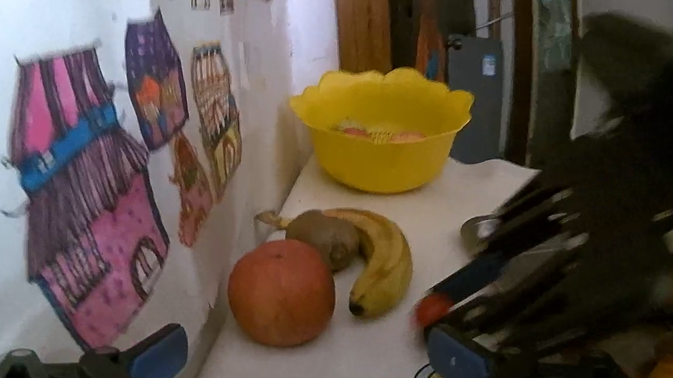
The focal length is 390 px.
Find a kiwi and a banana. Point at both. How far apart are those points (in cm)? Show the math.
Kiwi: at (334, 238), depth ≈ 29.4 cm
Banana: at (381, 288), depth ≈ 25.2 cm
Gap across the image ≈ 4.3 cm
Depth gap = 29.4 - 25.2 = 4.2 cm
Distance = √(gap across the image² + depth gap²) = √(4.3² + 4.2²) = 6.0 cm
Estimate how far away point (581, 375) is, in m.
0.071
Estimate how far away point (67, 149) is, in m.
0.115
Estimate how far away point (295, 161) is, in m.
0.496
